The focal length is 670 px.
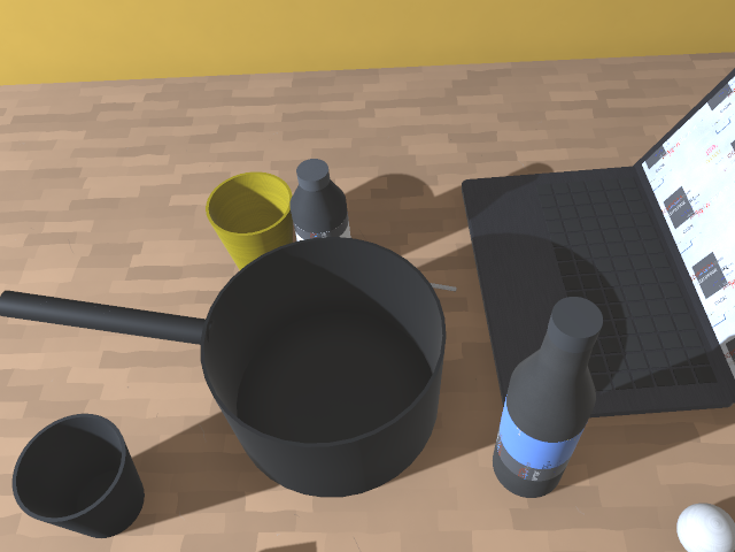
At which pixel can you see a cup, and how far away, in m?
(250, 213), 0.732 m

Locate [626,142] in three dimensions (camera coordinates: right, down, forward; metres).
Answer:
(0.317, -0.164, 0.825)

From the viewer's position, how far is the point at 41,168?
2.814 ft

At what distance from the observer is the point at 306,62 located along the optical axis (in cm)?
93.7

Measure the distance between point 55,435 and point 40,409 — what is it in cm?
11.7

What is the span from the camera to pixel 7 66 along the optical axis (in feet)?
3.098

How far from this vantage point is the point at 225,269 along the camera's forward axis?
0.740 meters

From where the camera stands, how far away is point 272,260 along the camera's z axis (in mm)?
608

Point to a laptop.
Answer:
[624,263]

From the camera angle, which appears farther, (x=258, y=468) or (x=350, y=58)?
(x=350, y=58)

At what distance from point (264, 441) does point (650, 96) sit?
68.1 centimetres

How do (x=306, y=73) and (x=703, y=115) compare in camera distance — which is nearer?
(x=703, y=115)

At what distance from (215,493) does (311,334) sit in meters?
0.177

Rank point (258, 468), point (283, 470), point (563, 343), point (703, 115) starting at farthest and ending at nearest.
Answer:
point (703, 115) → point (258, 468) → point (283, 470) → point (563, 343)

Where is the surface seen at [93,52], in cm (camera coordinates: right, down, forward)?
(-37.7, -30.7, 92.6)

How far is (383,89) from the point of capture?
91.5 centimetres

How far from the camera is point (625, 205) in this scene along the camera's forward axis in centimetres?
74.6

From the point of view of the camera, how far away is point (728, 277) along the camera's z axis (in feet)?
2.077

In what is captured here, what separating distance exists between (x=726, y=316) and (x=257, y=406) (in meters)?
0.445

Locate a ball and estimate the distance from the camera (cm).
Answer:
(706, 529), 50.8 cm
